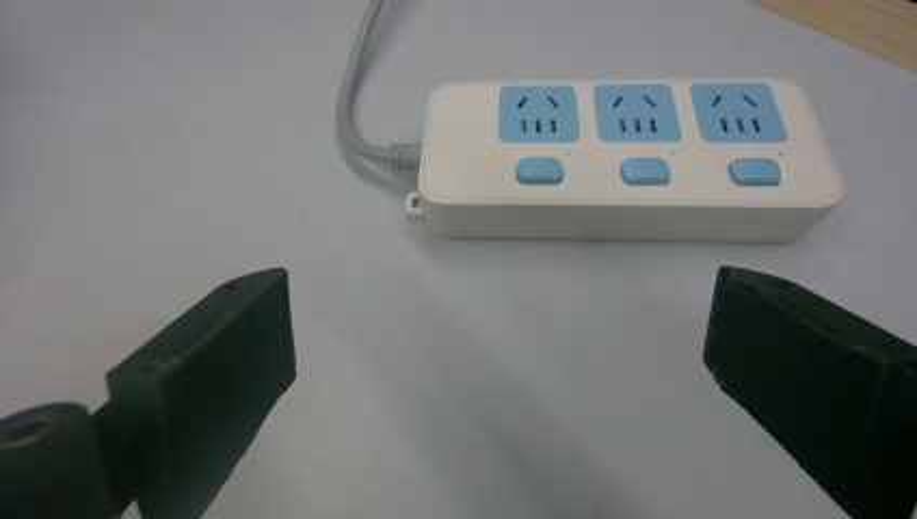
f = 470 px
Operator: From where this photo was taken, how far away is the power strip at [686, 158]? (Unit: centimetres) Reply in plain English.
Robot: The camera depth at the power strip at [686, 158] is 19.0 cm.
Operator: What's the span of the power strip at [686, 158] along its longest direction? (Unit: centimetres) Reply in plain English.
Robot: The longest side of the power strip at [686, 158] is approximately 16.3 cm.
